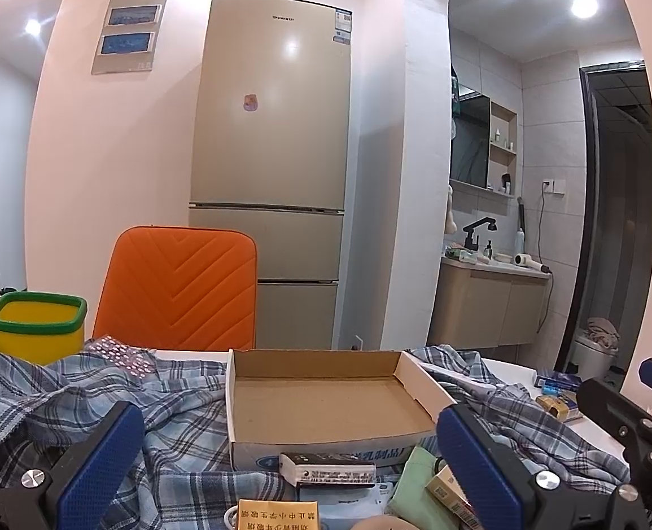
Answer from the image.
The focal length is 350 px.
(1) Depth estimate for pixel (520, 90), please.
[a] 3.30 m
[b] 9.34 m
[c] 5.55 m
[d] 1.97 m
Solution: [d]
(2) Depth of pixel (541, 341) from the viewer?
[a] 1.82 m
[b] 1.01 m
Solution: [a]
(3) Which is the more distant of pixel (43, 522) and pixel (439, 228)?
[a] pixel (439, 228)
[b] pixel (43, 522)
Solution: [a]
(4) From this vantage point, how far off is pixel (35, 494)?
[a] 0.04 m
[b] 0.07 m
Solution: [a]
